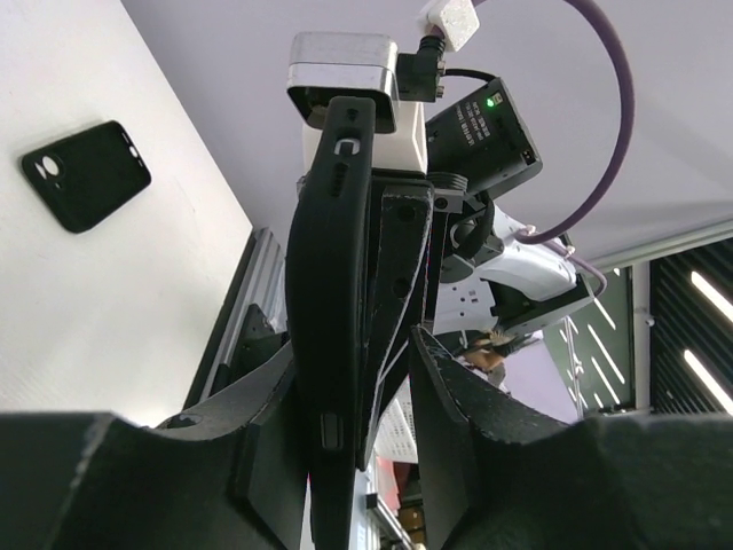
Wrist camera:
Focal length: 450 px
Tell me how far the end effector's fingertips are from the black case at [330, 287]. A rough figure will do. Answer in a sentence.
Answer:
I'd put it at 0.07 m.
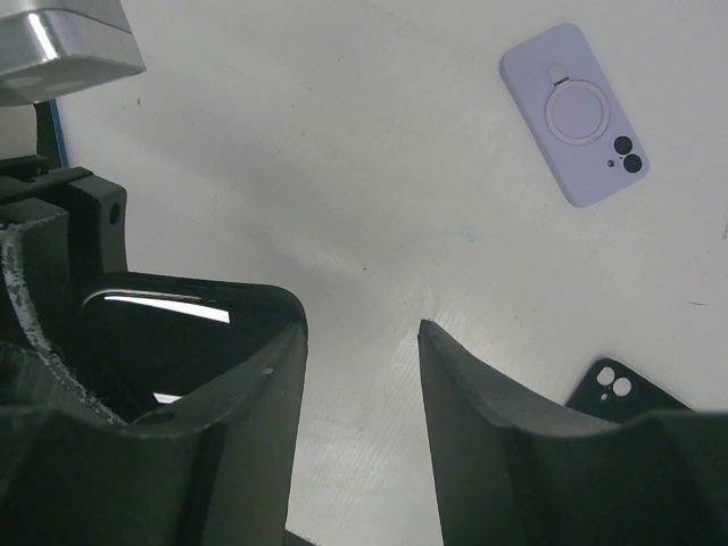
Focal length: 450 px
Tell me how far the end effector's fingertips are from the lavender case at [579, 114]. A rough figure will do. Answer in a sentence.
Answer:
I'd put it at 0.34 m.
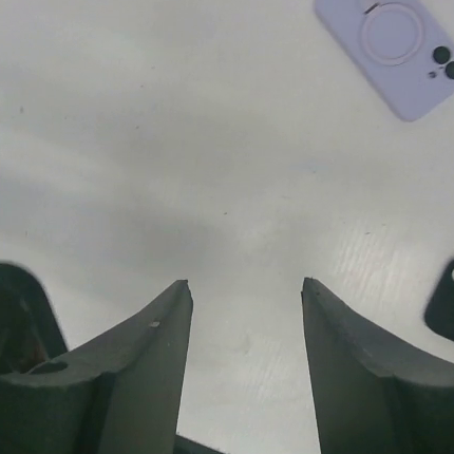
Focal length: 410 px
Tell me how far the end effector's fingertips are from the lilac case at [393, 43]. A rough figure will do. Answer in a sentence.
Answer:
I'd put it at 0.33 m.
